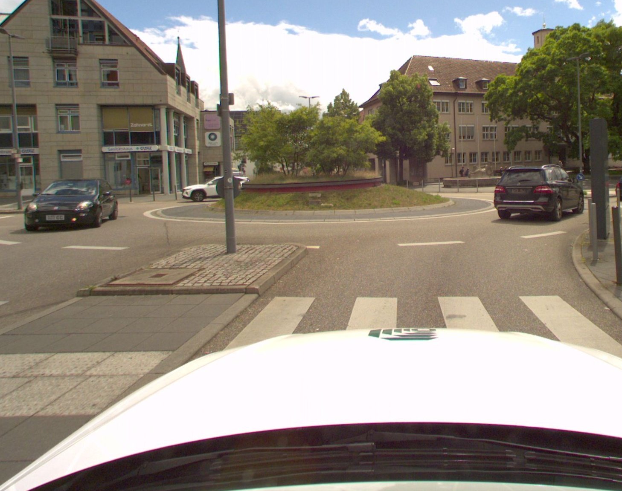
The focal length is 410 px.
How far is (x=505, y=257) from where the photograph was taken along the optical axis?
23.1 feet

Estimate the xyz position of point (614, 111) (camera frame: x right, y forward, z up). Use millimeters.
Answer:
(31863, 36693, 13434)

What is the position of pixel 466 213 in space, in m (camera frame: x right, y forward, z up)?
(6.00, 15.12, 1.12)

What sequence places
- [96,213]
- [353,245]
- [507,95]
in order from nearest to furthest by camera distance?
[353,245] → [96,213] → [507,95]

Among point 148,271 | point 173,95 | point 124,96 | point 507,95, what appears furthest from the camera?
point 507,95

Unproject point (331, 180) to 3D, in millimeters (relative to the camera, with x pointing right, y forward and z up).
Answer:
(1006, 18287, 2787)

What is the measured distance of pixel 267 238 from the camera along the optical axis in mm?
10383

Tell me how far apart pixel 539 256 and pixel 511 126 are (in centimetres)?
4919

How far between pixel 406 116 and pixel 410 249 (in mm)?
34756

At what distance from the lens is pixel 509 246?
7981mm

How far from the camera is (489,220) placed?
12.6 metres

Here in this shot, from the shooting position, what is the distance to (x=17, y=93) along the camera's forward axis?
33301 millimetres

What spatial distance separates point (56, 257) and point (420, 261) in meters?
6.95

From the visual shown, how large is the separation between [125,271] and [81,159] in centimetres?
3085

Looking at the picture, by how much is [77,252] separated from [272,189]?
9812mm

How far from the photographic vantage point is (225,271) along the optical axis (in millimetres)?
6461

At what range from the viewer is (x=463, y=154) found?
47.5m

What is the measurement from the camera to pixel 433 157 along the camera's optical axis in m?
42.5

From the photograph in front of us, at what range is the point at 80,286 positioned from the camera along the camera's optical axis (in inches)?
266

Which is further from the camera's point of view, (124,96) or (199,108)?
(199,108)

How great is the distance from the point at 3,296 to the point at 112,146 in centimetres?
3152

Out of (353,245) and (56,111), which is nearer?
(353,245)

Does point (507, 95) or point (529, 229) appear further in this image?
point (507, 95)
